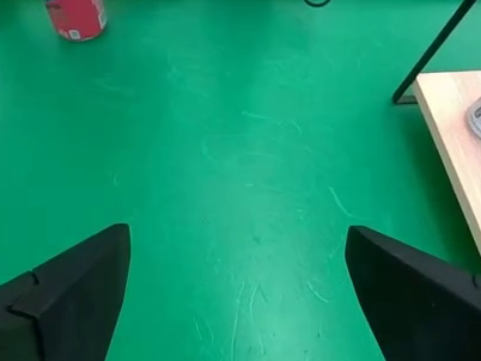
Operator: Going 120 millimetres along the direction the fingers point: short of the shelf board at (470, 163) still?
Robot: yes
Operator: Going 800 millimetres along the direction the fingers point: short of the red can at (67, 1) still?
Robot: no
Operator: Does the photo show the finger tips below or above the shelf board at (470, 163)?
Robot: below
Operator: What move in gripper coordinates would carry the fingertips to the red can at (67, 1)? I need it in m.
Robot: left: 0.155 metres, up: 0.084 metres, forward: 0.349 metres
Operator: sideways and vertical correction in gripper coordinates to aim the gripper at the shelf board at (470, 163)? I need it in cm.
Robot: right: 25.2 centimetres, down: 6.6 centimetres
